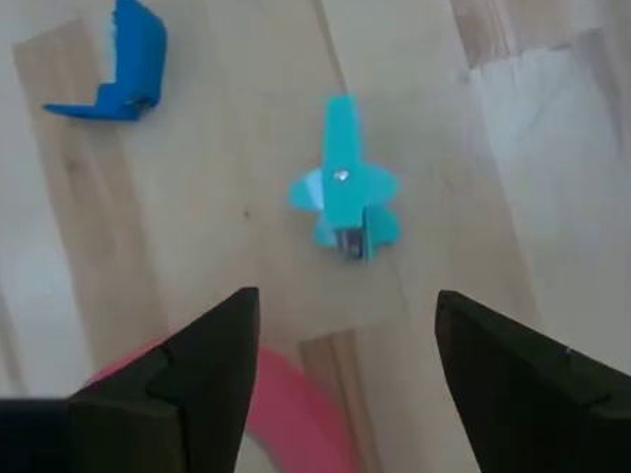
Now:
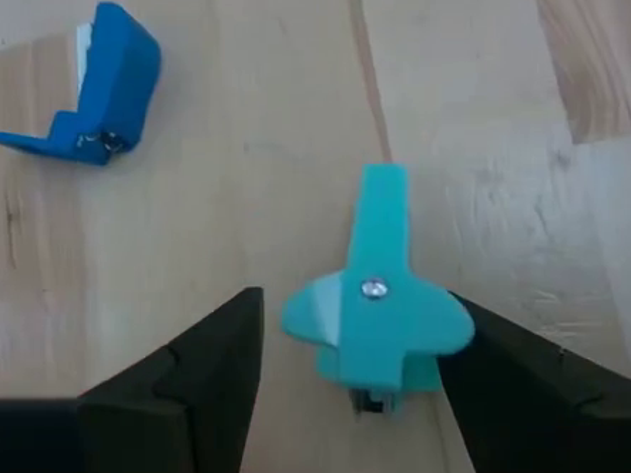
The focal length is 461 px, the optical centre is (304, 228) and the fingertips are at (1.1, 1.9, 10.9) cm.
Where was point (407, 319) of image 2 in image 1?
[363, 189]
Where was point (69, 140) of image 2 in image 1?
[113, 105]
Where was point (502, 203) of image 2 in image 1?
[423, 114]
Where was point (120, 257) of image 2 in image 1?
[161, 185]
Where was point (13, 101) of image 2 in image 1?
[54, 78]
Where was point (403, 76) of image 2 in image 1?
[349, 28]
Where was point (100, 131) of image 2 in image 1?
[137, 96]
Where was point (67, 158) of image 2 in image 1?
[109, 118]
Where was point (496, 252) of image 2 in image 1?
[422, 149]
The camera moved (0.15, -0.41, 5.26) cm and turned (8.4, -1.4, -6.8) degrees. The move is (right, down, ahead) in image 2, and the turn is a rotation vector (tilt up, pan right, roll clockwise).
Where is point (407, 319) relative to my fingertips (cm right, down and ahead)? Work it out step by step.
Same point in image 1: (363, 189)
Lens distortion: small
Without the rotation = (363, 189) rotated by (-8.4, 1.4, 6.8) degrees = (375, 265)
Disparity in y = 265 - 319 = -54 px
Pixels from centre = 265 - 228 = 37 px
Depth = (focal length * move down - pixels from centre * move ahead) / disparity = (461 * (-0.41) - 37 * 5.26) / (-54) = (-189.01 - 194.62) / (-54) = -383.63 / (-54) = 7.1 cm
Right of the camera = (x - centre x) * depth / focal length = (407 - 304) * 7.1 / 461 = 1.6 cm
Down from the camera = (y - centre y) * depth / focal length = (319 - 228) * 7.1 / 461 = 1.4 cm
Offset = (right, down, depth) - fingertips = (1.6, 1.4, 7.1) - (1.1, 1.9, 10.9) = (0.5, -0.5, -3.8) cm
Between the fingers? maybe
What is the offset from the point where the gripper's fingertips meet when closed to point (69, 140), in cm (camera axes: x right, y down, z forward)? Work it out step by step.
Same point in image 1: (113, 105)
Lens distortion: small
Without the rotation = (113, 105) rotated by (-8.4, 1.4, 6.8) degrees = (143, 156)
Disparity in x = 143 - 69 = 74 px
Pixels from centre = 143 - 304 = -161 px
Depth = (focal length * move right - pixels from centre * move ahead) / disparity = (461 * 0.15 - (-161) * 5.26) / 74 = (69.15 - (-846.86)) / 74 = 916.01 / 74 = 12.4 cm
Right of the camera = (x - centre x) * depth / focal length = (69 - 304) * 12.4 / 461 = -6.3 cm
Down from the camera = (y - centre y) * depth / focal length = (140 - 228) * 12.4 / 461 = -2.4 cm
Offset = (right, down, depth) - fingertips = (-6.3, -2.4, 12.4) - (1.1, 1.9, 10.9) = (-7.4, -4.3, 1.5) cm
Between the fingers? no
